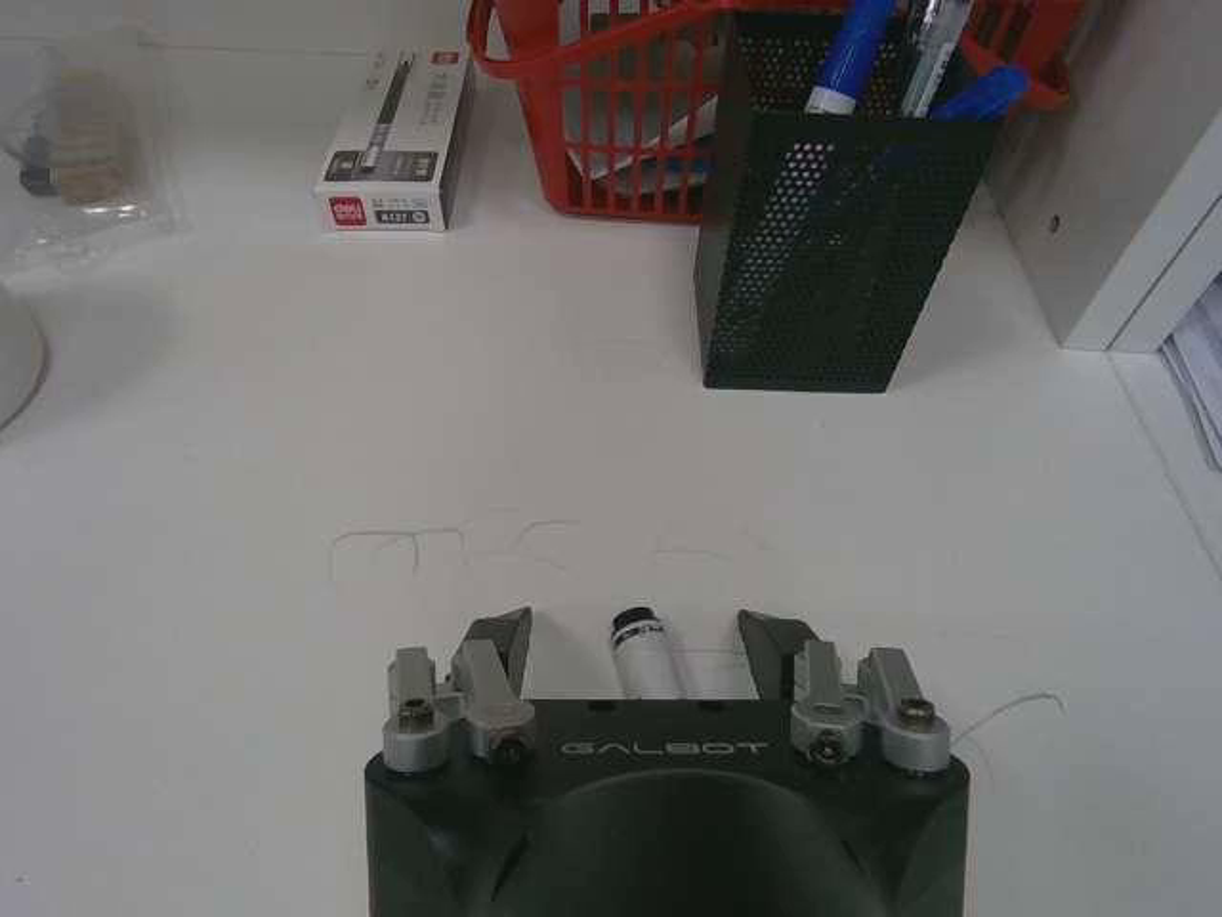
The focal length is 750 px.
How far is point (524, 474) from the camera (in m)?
0.27
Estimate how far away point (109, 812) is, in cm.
19.8
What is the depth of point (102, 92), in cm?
40.5
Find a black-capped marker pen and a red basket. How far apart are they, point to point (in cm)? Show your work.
Black-capped marker pen: pixel (644, 652), depth ≈ 21.1 cm
Red basket: pixel (617, 117), depth ≈ 30.9 cm
Offset across the image ≈ 19.7 cm
Depth offset = 30.9 - 21.1 = 9.8 cm
Distance = √(offset across the image² + depth offset²) = √(19.7² + 9.8²) = 22.0 cm
